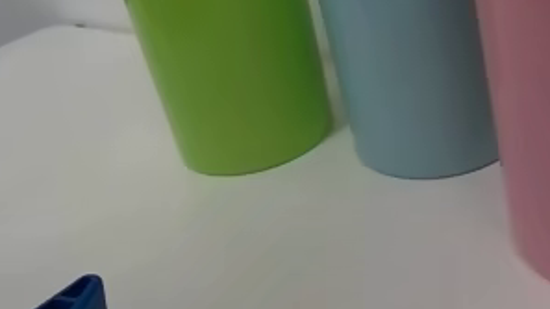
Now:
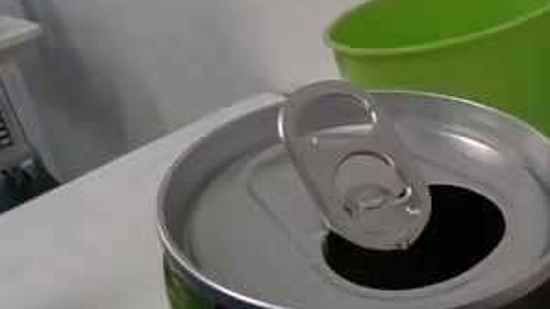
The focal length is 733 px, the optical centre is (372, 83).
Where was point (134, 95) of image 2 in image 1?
out of view
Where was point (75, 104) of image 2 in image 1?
out of view
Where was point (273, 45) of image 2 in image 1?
out of view
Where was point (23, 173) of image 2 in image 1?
out of view
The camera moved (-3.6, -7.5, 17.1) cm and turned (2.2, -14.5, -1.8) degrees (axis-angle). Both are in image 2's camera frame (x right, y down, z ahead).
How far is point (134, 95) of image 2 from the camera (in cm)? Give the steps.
Match in image 1: out of view, so can't triangulate
Depth by eye ≈ 165.7 cm
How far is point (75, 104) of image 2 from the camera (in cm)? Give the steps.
Match in image 1: out of view, so can't triangulate
Depth by eye ≈ 214.6 cm
